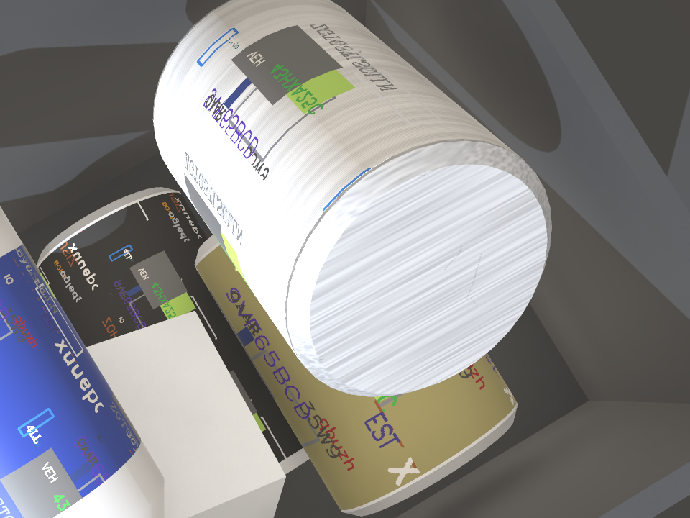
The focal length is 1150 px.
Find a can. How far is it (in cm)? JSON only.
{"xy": [351, 193], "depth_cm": 25.9}
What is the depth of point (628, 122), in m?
0.284
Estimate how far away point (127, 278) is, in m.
0.431
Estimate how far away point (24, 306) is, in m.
0.296
